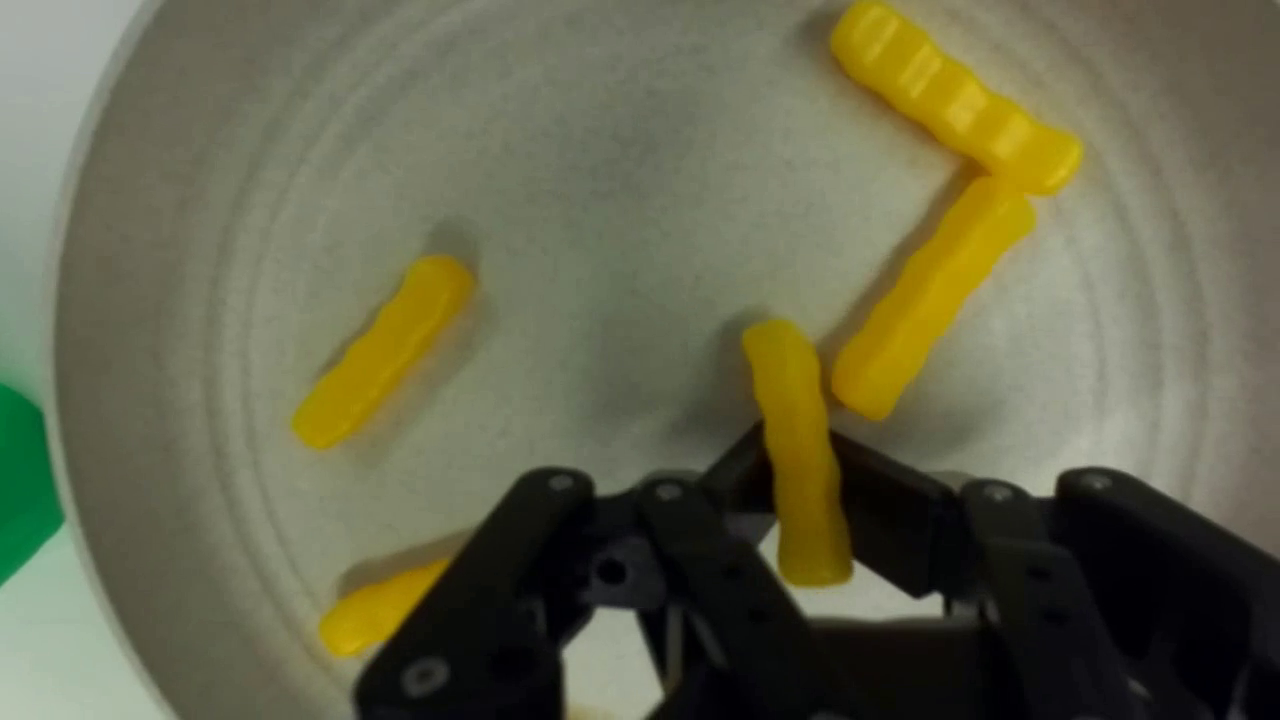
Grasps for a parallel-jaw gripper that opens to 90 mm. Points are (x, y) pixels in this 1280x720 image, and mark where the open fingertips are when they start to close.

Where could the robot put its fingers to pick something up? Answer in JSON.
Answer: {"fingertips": [[330, 299], [451, 401]]}

